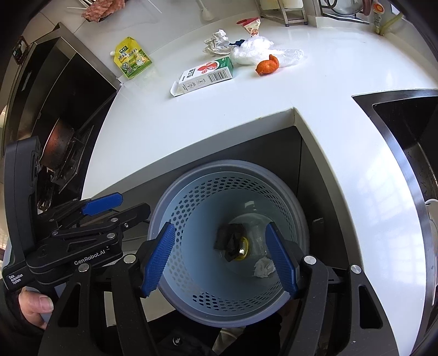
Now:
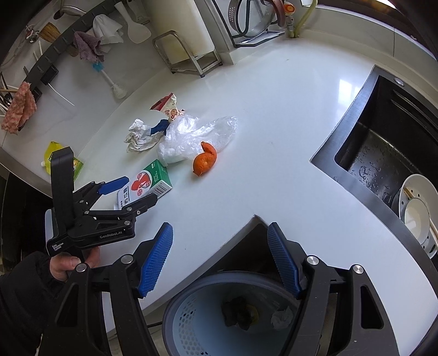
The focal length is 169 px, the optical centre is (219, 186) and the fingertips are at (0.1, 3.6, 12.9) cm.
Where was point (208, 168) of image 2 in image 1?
[268, 71]
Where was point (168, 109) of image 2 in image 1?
[251, 27]
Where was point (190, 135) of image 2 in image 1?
[263, 49]
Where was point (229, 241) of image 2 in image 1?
[265, 117]
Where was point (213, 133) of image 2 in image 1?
[281, 55]
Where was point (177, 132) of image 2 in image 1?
[252, 43]
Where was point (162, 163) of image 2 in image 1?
[231, 61]
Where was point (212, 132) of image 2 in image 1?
[280, 54]
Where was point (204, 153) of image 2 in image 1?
[269, 60]
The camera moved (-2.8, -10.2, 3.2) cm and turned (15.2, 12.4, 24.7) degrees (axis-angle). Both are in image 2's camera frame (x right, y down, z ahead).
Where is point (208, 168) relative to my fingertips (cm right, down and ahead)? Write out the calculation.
Same point in image 1: (268, 71)
Lens distortion: too large to triangulate
Depth ~ 22.7 cm
Right of the camera = (x - centre x) * depth / focal length = (208 - 219) * 22.7 / 169 = -1.5 cm
Down from the camera = (y - centre y) * depth / focal length = (168 - 186) * 22.7 / 169 = -2.4 cm
Offset = (right, down, depth) - fingertips = (-1.5, -2.4, 22.7) - (0.1, 3.6, 12.9) = (-1.6, -6.0, 9.8) cm
Would closing now pinch that exact spot? no
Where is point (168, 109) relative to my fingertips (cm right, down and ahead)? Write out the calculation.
Same point in image 1: (251, 27)
Lens distortion: too large to triangulate
Depth ~ 24.0 cm
Right of the camera ~ -8.3 cm
Down from the camera ~ -12.3 cm
Offset = (right, down, depth) - fingertips = (-8.3, -12.3, 24.0) - (0.1, 3.6, 12.9) = (-8.4, -15.9, 11.1) cm
Would closing now pinch that exact spot? no
